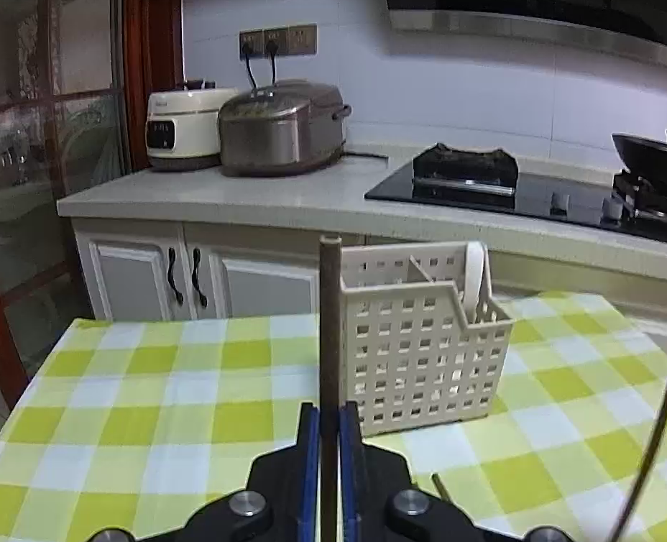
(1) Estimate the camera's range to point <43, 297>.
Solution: Around 1.114 meters.
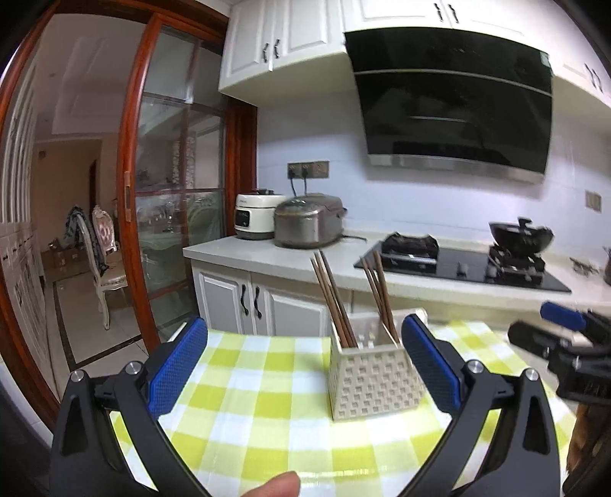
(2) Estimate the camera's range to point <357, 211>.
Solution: Around 1.207 meters.
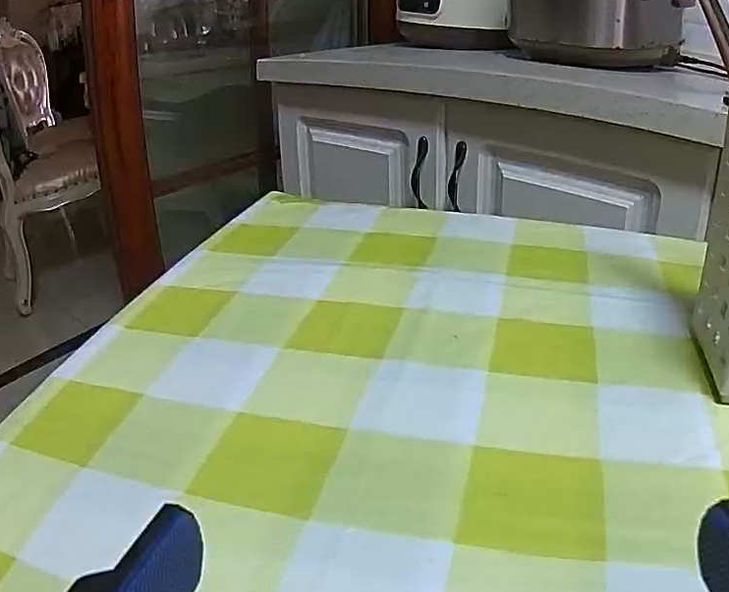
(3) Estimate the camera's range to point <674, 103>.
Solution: Around 0.574 meters.
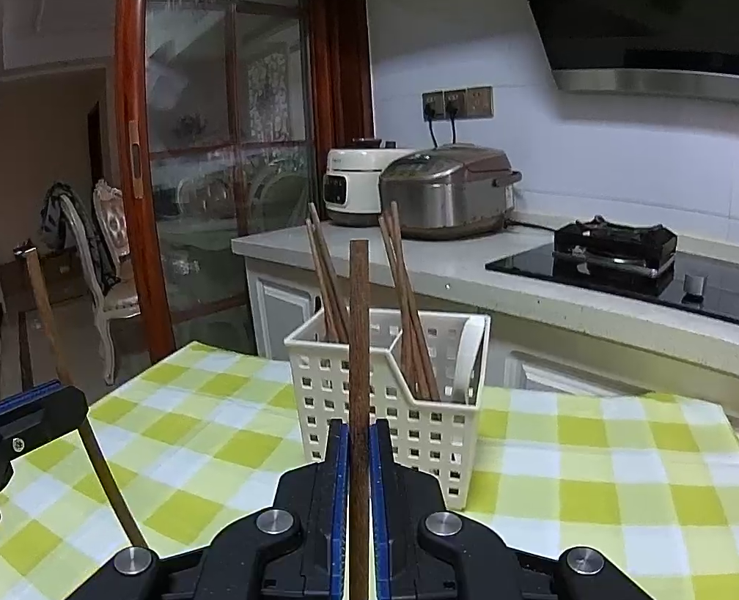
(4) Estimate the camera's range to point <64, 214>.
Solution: Around 1.895 meters.
